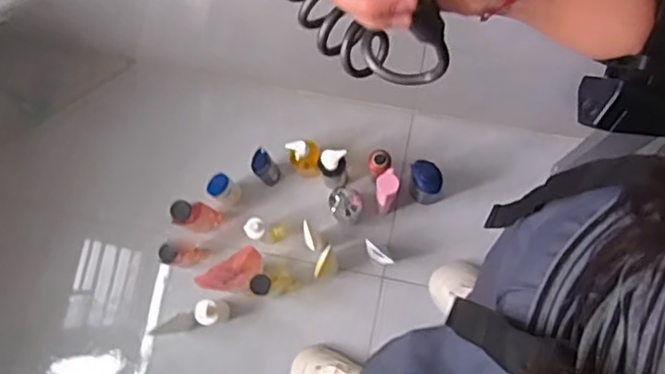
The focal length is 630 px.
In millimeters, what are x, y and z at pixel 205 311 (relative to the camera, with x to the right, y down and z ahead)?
(-265, 258, 1313)

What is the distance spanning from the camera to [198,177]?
1532mm

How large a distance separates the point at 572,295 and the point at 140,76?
1321mm

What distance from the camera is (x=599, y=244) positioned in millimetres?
409

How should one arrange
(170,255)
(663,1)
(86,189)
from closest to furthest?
(663,1)
(170,255)
(86,189)

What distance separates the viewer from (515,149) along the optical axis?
144.0 centimetres

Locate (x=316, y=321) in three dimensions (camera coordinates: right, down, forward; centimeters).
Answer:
(-3.5, 30.3, 142.4)

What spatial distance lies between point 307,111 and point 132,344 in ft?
2.240

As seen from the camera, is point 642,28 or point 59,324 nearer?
point 642,28

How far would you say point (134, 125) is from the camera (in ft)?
4.986

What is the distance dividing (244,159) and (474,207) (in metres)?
0.544

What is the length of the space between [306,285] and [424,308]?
10.79 inches

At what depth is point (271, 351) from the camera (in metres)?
1.414

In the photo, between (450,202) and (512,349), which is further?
(450,202)

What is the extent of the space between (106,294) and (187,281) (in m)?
0.203

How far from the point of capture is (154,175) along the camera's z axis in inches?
60.01

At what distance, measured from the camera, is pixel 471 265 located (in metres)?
1.388

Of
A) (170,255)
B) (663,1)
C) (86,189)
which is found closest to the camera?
(663,1)

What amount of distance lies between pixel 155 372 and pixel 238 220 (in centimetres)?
38.6

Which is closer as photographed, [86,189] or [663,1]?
[663,1]

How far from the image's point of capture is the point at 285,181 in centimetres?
148.2

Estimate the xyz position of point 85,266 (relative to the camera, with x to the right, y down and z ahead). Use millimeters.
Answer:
(-577, 186, 1475)

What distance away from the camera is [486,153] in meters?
1.427
